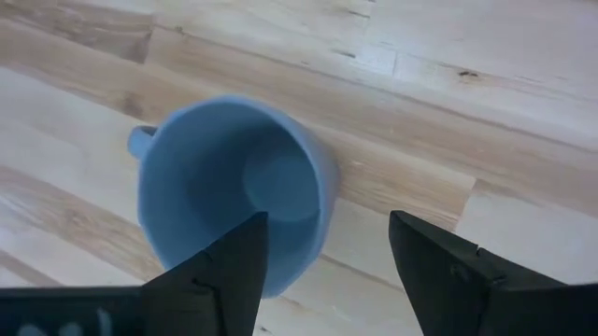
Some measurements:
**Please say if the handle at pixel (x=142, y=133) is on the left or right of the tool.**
left

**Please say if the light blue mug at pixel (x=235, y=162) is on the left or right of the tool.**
left

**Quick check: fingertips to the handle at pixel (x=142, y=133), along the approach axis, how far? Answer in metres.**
0.058

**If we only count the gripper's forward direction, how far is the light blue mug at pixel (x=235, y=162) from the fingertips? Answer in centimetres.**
10.1

